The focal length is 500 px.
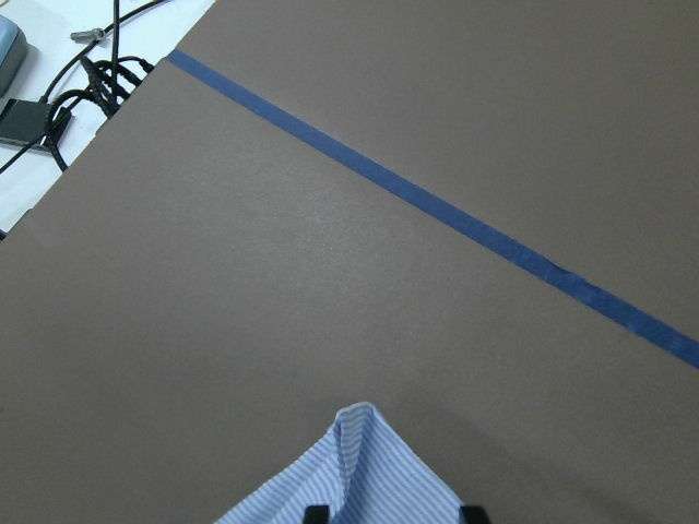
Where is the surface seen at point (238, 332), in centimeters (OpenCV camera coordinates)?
(-5.5, 3.5, 24.7)

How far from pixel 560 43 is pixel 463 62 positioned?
50 millimetres

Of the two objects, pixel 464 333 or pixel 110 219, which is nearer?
pixel 464 333

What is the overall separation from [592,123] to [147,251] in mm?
237

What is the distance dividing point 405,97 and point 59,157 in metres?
0.26

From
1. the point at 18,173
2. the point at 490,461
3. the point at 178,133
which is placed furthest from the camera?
the point at 18,173

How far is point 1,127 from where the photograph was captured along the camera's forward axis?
47.1 centimetres

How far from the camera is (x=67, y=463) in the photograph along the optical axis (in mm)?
243

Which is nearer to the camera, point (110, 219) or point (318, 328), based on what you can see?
point (318, 328)

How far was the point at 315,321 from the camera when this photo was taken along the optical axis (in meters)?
0.24

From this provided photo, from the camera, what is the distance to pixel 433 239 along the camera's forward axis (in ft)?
0.79

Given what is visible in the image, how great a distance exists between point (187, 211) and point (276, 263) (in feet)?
0.21

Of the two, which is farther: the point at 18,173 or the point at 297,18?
the point at 18,173

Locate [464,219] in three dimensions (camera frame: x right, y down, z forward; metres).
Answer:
(0.054, -0.019, 0.241)

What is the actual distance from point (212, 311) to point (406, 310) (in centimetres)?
9.8

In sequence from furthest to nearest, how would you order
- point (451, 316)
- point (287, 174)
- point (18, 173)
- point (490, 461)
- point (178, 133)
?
point (18, 173)
point (178, 133)
point (287, 174)
point (451, 316)
point (490, 461)

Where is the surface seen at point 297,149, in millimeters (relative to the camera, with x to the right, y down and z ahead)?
(-29, -61, 277)

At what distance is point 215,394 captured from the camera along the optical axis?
0.781 feet

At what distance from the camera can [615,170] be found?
0.763 ft

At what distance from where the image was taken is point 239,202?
0.27 m

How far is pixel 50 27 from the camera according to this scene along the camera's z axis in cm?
52.6

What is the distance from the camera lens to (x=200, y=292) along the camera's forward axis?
0.26m

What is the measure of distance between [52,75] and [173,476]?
1.456 feet
